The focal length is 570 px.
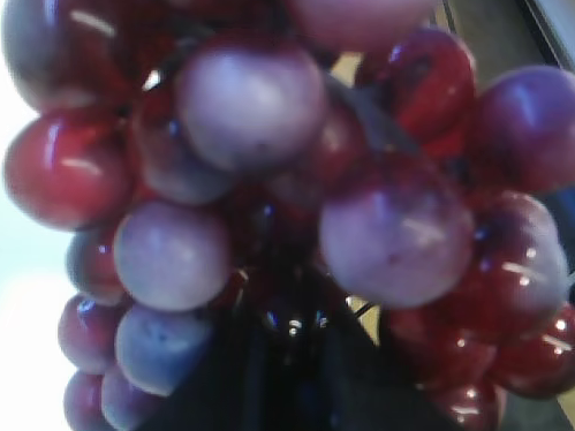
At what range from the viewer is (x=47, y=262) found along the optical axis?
377 millimetres

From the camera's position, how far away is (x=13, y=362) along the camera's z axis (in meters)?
0.330

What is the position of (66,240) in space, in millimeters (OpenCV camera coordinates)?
(-152, 17, 392)

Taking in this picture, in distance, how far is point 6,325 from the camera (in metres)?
0.341

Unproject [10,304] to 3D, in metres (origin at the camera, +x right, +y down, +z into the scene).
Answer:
(-0.168, 0.054, 0.350)

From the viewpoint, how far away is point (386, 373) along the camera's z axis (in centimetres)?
8.6

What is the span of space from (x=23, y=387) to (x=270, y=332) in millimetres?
276

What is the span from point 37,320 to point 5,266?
0.044m

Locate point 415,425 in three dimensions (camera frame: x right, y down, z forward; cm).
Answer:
(1.6, 2.6, 7.3)

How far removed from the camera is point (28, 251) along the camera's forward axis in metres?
0.376

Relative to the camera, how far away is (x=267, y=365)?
0.096 metres

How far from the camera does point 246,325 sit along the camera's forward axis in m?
0.101

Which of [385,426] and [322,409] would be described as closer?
[385,426]

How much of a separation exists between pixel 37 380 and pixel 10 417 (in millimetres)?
23

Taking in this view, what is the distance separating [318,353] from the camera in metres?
0.098

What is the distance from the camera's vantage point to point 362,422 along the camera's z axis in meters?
0.074

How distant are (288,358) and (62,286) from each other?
12.17 inches

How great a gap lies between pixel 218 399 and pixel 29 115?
43.2cm
